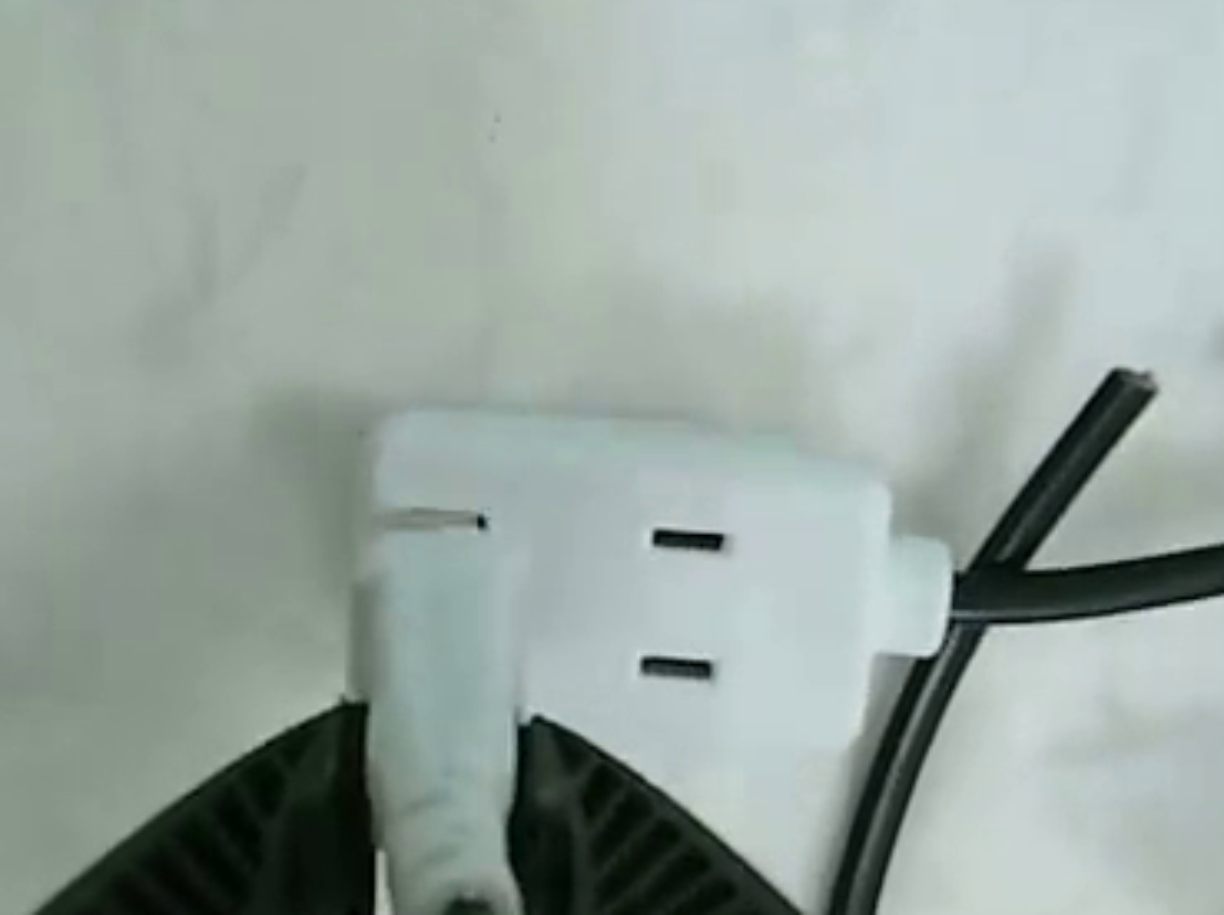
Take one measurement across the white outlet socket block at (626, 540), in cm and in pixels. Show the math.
Real span ≈ 5.2 cm
Edge pixels: (439, 408), (864, 709)
Apparent span = √((864 - 439)² + (709 - 408)²) = 521 px
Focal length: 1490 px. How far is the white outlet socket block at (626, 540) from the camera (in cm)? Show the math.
Depth = focal length × real span / apparent span = 1490 × 5.2 / 521 = 14.9 cm
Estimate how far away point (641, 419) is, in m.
0.148
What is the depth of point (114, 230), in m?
0.144
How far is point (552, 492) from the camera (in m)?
0.145
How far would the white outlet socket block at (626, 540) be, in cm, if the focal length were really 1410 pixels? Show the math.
Depth = focal length × real span / apparent span = 1410 × 5.2 / 521 = 14.1 cm
